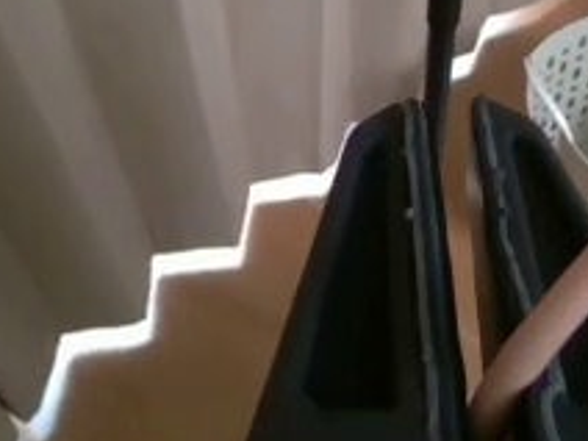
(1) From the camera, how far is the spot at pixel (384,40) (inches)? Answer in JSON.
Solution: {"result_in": 52.3}
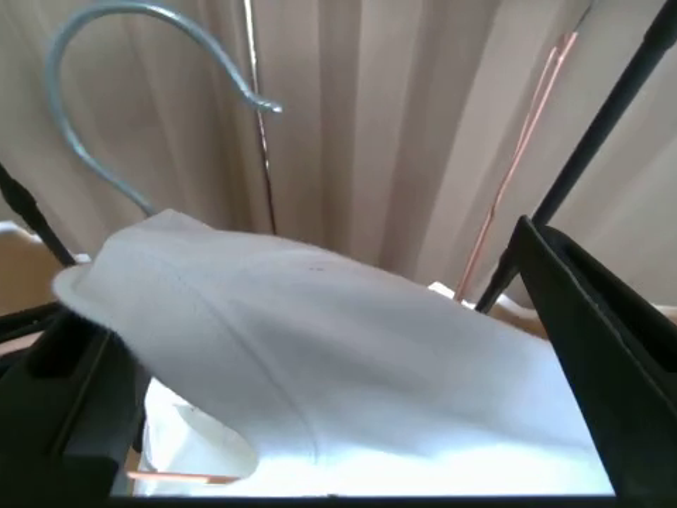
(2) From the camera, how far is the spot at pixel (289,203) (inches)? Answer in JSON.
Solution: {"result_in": 44.2}
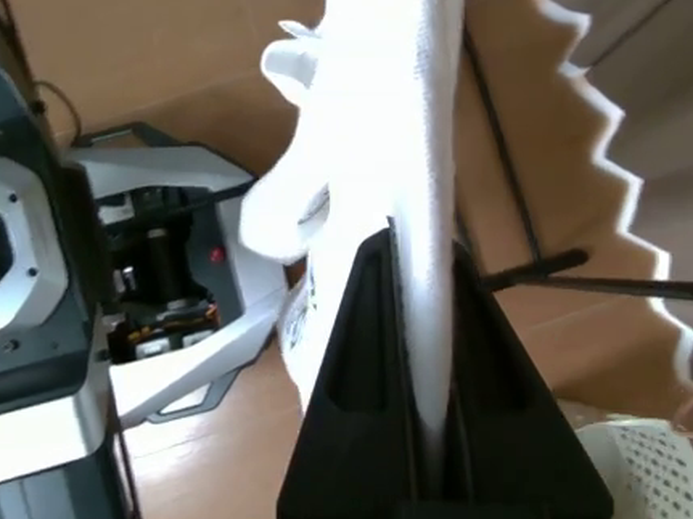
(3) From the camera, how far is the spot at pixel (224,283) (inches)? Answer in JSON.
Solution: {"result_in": 40.8}
